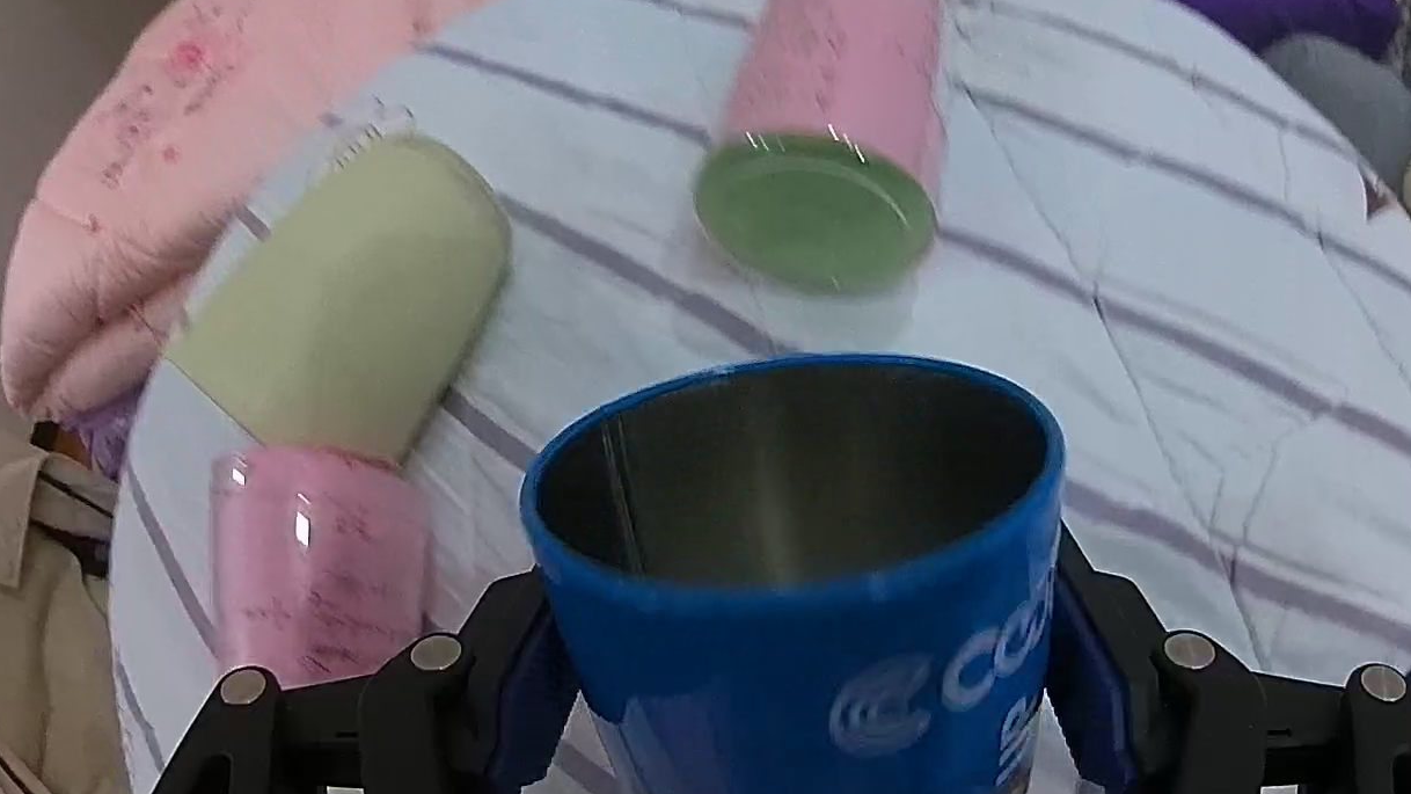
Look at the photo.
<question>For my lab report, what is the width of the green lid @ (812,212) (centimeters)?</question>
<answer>6 centimeters</answer>
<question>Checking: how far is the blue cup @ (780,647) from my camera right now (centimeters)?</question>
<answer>6 centimeters</answer>
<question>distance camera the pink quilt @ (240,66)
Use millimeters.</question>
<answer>699 millimeters</answer>
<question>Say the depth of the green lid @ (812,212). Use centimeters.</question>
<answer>18 centimeters</answer>
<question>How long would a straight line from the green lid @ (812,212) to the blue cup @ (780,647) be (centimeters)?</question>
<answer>14 centimeters</answer>
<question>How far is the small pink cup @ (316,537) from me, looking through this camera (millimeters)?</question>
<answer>130 millimeters</answer>
